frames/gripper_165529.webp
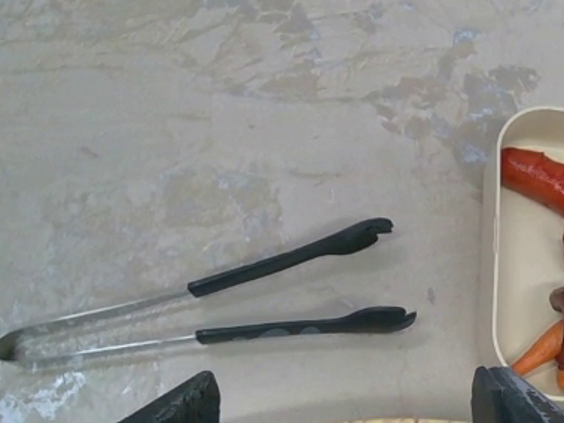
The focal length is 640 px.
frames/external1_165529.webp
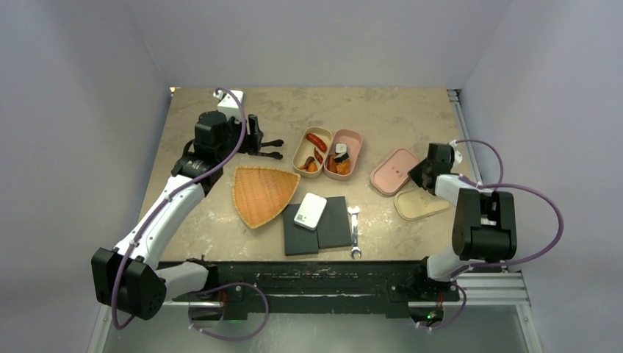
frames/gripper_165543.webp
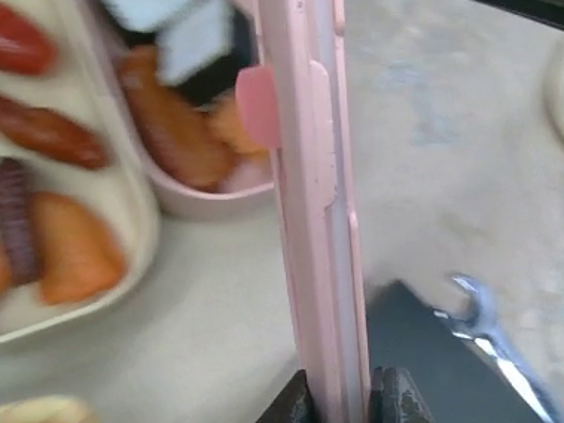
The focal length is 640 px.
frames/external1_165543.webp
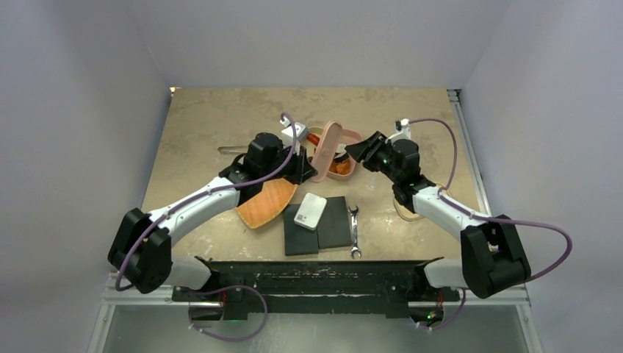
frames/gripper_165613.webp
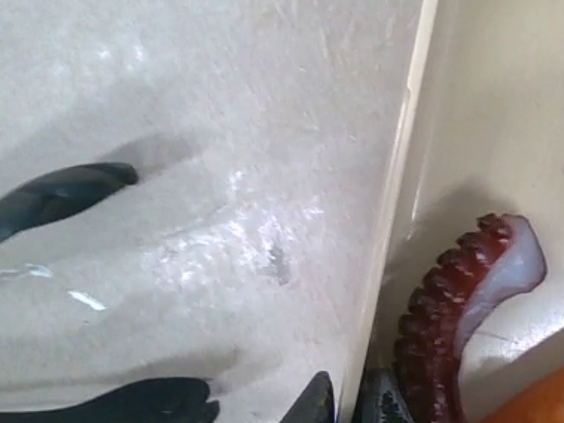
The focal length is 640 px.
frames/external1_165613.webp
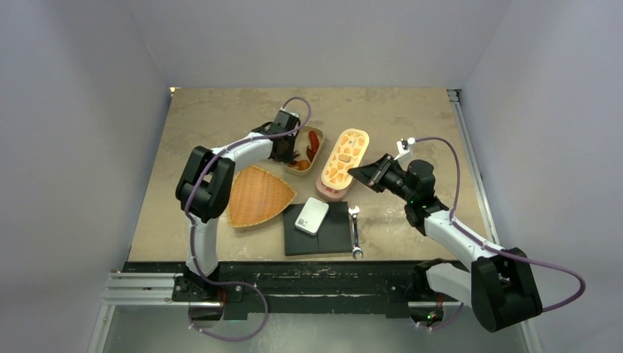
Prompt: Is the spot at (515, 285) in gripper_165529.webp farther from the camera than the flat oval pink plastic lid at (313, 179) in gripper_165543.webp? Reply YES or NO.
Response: YES

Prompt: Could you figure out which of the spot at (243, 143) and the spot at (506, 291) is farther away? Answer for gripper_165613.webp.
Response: the spot at (243, 143)

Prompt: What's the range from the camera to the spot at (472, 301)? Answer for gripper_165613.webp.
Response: 12.9 centimeters

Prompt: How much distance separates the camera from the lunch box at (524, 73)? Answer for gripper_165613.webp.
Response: 13.8 centimeters

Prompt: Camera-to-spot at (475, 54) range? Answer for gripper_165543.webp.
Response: 39.3 centimeters

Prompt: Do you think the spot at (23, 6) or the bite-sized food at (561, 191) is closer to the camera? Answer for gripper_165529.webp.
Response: the bite-sized food at (561, 191)

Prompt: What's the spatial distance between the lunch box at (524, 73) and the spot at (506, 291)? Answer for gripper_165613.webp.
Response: 4.8 centimeters

